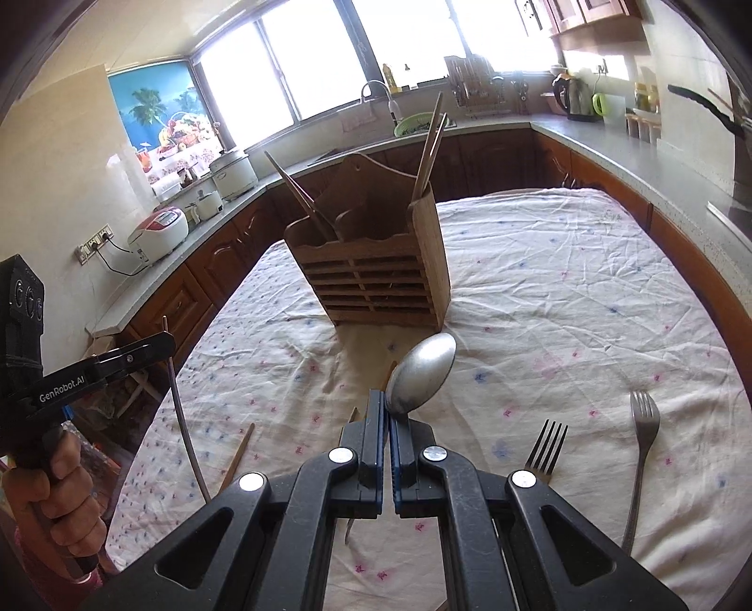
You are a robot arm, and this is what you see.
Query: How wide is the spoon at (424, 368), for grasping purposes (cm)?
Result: 1.7 cm
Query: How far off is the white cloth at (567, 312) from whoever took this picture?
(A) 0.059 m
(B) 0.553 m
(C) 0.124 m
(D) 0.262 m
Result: D
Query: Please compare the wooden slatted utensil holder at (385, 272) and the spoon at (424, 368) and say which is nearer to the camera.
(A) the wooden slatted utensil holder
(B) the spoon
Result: B
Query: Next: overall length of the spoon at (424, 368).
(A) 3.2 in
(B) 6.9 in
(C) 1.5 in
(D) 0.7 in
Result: C
